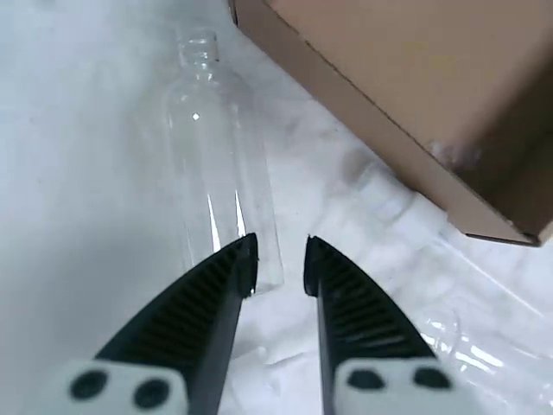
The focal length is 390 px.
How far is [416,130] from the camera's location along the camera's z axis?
8.04 inches

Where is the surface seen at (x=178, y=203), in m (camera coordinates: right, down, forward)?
(-0.051, -0.002, 0.188)

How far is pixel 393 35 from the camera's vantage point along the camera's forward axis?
206mm

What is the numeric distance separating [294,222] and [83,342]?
4.51 inches

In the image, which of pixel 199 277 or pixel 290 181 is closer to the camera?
pixel 199 277

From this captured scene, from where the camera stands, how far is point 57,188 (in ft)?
0.61

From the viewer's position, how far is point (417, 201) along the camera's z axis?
0.613 ft

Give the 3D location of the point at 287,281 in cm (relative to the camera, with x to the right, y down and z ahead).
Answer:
(0.2, 3.6, 19.1)

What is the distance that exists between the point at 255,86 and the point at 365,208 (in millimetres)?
82

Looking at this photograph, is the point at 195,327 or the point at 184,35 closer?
the point at 195,327

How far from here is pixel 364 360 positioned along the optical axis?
3.30 inches

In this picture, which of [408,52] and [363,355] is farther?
[408,52]

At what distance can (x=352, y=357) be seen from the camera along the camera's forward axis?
0.09 meters

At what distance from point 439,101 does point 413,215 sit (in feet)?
0.22

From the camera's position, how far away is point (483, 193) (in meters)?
0.20

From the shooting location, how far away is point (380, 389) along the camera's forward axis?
0.242 ft

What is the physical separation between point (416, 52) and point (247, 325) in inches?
6.50

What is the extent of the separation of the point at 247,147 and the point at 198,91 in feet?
0.12

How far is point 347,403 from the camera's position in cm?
7.1

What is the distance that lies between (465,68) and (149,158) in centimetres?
17.0

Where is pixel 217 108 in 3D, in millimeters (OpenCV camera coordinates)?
(-33, -49, 191)
